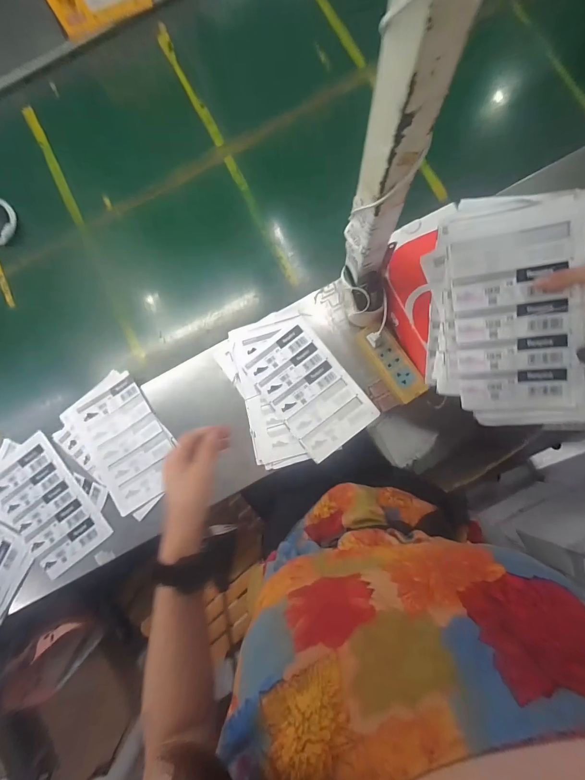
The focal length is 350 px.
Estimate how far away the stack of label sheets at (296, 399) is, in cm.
64.9
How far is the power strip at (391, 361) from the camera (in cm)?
63.3
